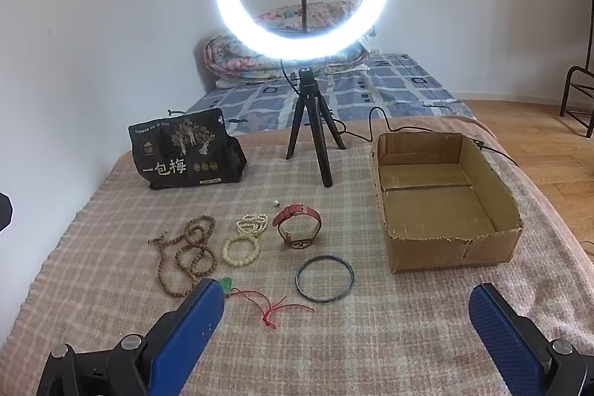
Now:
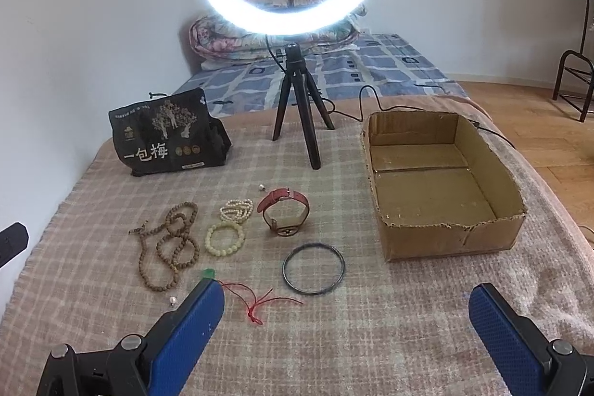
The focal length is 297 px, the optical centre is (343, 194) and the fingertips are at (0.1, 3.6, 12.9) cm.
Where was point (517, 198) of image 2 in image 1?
[514, 213]
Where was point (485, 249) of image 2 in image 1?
[484, 261]
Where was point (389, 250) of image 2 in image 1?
[395, 262]
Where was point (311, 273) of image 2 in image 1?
[322, 282]
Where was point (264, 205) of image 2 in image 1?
[279, 220]
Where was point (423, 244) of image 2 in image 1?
[426, 256]
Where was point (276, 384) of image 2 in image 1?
[287, 383]
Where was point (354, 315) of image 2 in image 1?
[361, 322]
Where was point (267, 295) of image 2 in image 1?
[281, 302]
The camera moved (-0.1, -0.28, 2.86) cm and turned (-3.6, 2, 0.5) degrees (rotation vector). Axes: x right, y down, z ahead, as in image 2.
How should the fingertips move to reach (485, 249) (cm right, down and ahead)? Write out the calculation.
Match in image 1: (484, 261)
Lens distortion: too large to triangulate
Estimated depth: about 30.4 cm
Right of the camera: about 16.0 cm
Down from the camera: about 6.2 cm
Offset = (right, down, depth) - fingertips = (16.0, 6.2, 30.4) - (0.1, 3.6, 12.9) = (15.9, 2.6, 17.5) cm
Would closing now pinch that exact spot? no
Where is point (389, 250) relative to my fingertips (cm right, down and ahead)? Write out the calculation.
Match in image 1: (395, 262)
Lens distortion: small
Corrected for the turn = (395, 262) rotated by (3.6, -2, -0.5) degrees = (384, 242)
Shift in y = 242 - 250 = -8 px, too small to triangulate
Estimated depth: about 30.1 cm
Right of the camera: about 4.8 cm
Down from the camera: about 5.8 cm
Offset = (right, down, depth) - fingertips = (4.8, 5.8, 30.1) - (0.1, 3.6, 12.9) = (4.7, 2.2, 17.2) cm
Would closing now pinch that exact spot? no
